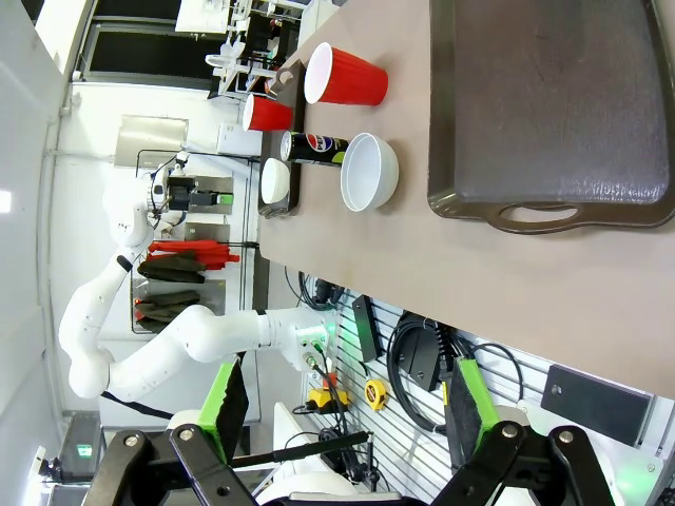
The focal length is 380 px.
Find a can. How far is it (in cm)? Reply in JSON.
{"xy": [303, 148], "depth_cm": 60.9}
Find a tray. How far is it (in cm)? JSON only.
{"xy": [554, 108], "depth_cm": 29.5}
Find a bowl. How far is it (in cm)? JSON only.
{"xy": [362, 155], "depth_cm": 56.7}
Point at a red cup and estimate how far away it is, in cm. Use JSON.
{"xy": [339, 78], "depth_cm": 50.7}
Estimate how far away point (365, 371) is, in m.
0.88
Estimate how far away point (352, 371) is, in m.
0.93
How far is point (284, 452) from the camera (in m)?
0.62
